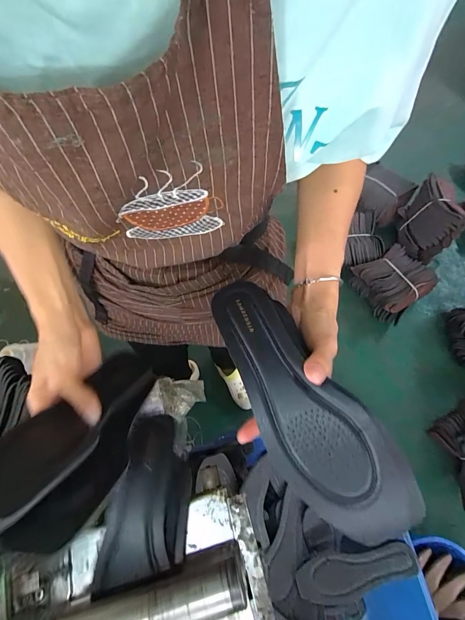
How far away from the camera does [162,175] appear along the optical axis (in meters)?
0.223

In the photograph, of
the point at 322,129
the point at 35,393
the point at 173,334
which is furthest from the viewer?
the point at 173,334

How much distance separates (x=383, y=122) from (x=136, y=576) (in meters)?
0.428

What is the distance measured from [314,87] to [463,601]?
123.4 cm

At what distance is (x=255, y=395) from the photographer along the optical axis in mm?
261

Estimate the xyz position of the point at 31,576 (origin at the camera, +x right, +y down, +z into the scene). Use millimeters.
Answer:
(-189, 252, 304)

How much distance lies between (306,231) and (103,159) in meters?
0.228

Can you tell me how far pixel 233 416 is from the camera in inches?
48.38

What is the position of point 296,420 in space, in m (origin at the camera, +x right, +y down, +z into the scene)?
(0.050, 0.087, 0.252)

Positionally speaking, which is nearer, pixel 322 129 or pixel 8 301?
pixel 322 129

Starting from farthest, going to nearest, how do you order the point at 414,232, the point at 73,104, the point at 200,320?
the point at 414,232
the point at 200,320
the point at 73,104

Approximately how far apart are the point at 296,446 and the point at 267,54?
25.1 centimetres

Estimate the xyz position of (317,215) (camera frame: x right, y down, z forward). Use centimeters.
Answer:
(8.7, -9.7, 33.2)

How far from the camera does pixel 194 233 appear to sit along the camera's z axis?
290 mm

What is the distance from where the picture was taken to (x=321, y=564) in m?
0.646

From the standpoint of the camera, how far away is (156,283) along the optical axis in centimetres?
40.4

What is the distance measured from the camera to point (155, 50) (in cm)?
16.3

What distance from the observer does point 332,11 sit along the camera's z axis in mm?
158

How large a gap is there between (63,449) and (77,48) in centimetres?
27.9

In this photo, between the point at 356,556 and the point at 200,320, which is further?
the point at 356,556

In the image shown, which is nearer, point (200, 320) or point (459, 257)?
point (200, 320)

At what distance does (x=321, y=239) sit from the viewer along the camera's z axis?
33.0 cm

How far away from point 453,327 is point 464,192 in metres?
0.800
